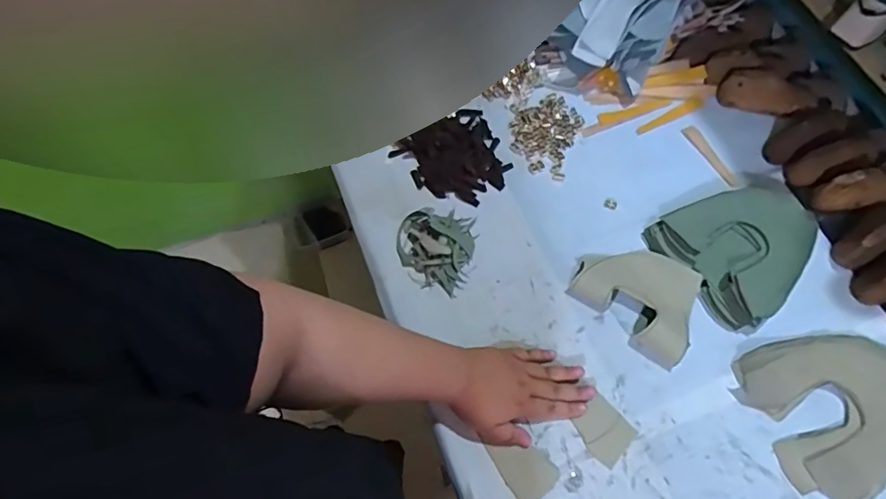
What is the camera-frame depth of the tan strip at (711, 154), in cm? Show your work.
Edges: (685, 127), (738, 186)
Real size parallel to the image plane: about 11.5 cm
Size in pixels = sqrt((738 - 685)^2 + (186 - 127)^2) = 79 px
Focal length: about 520 px
Depth = focal length * real size / size in pixels = 520 * 11.5 / 79 = 75.7 cm
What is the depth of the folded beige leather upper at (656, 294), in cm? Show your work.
Edges: (572, 277), (689, 345)
Real size parallel to the image plane: about 17.0 cm
Size in pixels = sqrt((689 - 572)^2 + (345 - 277)^2) = 135 px
Depth = focal length * real size / size in pixels = 520 * 17.0 / 135 = 65.5 cm
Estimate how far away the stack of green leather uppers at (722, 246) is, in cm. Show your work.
Edges: (676, 209), (774, 314)
Real size parallel to the image plane: about 18.6 cm
Size in pixels = sqrt((774 - 676)^2 + (314 - 209)^2) = 144 px
Depth = focal length * real size / size in pixels = 520 * 18.6 / 144 = 67.2 cm
